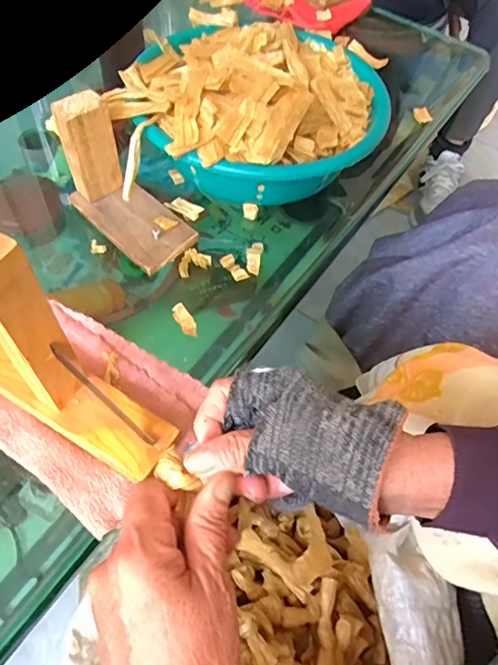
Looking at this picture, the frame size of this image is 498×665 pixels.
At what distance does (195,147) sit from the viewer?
0.452 m

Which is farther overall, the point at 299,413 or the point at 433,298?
the point at 433,298

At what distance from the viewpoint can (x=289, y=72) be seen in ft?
1.659

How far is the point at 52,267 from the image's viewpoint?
0.830m

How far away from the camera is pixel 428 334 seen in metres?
0.710

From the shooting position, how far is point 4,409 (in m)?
0.391

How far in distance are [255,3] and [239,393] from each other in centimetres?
75.1

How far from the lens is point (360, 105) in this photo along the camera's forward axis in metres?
0.525

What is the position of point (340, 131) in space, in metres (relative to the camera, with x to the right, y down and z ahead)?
(0.094, -0.205, 0.520)

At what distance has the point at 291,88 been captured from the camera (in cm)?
48.1

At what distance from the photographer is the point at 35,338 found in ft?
0.996

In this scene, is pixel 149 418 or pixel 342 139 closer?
pixel 149 418

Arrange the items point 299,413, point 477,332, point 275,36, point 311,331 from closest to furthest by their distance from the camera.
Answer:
point 299,413 < point 275,36 < point 477,332 < point 311,331

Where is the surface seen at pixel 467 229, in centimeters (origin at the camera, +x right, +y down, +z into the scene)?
(31.0, -14.5, 71.9)

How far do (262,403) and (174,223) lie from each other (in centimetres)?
27.1

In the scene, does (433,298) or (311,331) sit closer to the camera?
(433,298)

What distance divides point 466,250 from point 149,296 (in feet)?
1.510

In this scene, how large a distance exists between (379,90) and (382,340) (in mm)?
359

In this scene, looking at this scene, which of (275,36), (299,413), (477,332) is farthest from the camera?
(477,332)

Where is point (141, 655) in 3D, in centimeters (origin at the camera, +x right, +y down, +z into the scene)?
(-4.6, 13.7, 21.6)

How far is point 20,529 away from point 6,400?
30.5 cm

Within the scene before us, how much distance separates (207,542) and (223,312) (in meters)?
0.596

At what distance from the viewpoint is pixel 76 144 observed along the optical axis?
1.495 feet
